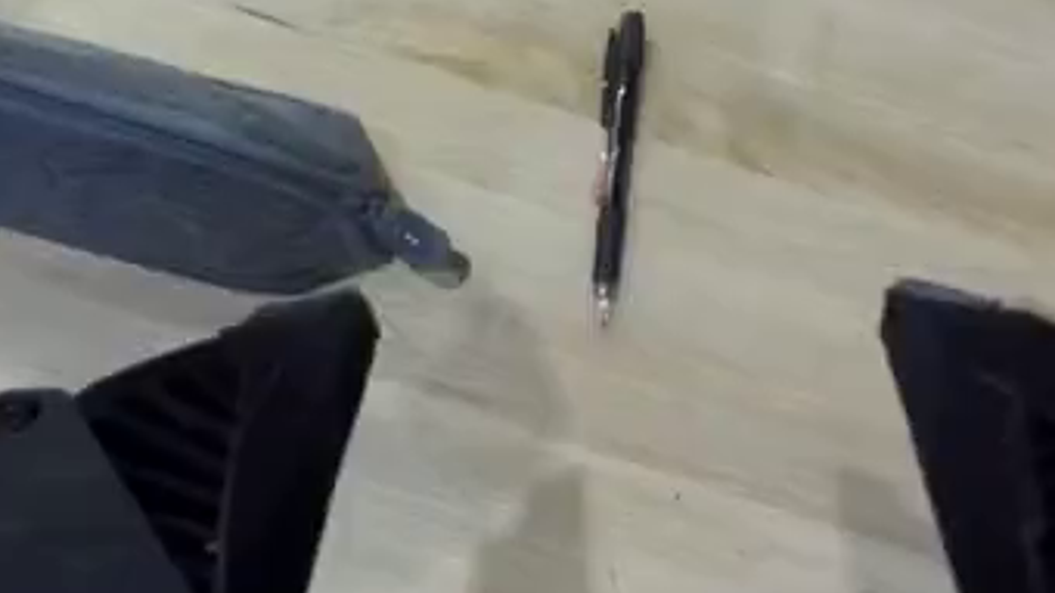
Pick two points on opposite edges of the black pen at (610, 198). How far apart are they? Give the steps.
Real span ≈ 14.0 cm
Edges: (599, 327), (628, 15)
Apparent span = sqrt((628 - 599)^2 + (327 - 15)^2) = 313 px
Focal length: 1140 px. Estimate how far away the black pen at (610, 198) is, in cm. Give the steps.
Distance from the camera = focal length * real span / apparent span = 1140 * 14.0 / 313 = 51.0 cm
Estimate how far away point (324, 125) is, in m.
0.45
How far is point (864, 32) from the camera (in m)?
0.52
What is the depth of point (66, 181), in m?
0.41
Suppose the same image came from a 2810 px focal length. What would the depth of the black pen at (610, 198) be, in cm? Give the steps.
Distance from the camera = focal length * real span / apparent span = 2810 * 14.0 / 313 = 125.7 cm
